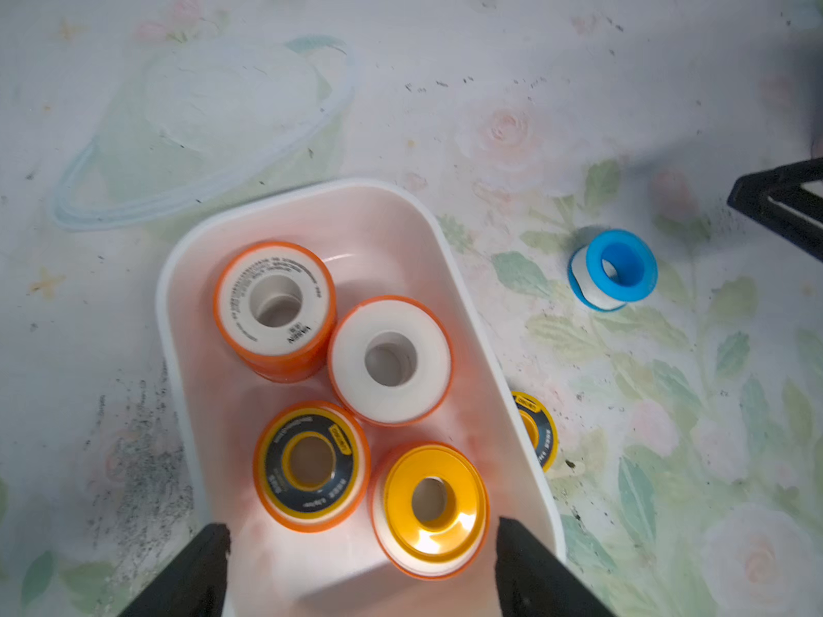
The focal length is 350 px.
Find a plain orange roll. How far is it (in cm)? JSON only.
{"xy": [391, 360], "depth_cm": 22.6}
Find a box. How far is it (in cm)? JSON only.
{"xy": [358, 224], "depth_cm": 24.4}
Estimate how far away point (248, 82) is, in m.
0.299
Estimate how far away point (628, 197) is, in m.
0.299
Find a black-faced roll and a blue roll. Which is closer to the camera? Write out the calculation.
Black-faced roll: pixel (312, 465), depth ≈ 20.0 cm
Blue roll: pixel (621, 266), depth ≈ 27.1 cm
Comparison: 20.0 < 27.1
Closer to the camera: black-faced roll
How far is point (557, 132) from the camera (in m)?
0.310
